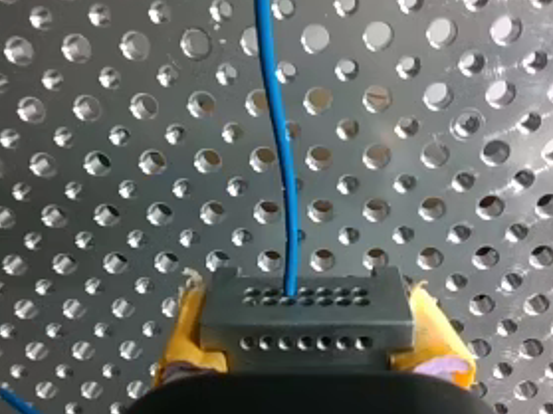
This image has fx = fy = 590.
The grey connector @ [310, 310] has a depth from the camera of 0.124 metres.
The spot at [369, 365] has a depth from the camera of 0.123 metres.
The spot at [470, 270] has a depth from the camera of 0.221 metres.
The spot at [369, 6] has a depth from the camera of 0.192 metres.
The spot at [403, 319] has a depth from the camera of 0.120 metres.
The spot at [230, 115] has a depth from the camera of 0.208 metres.
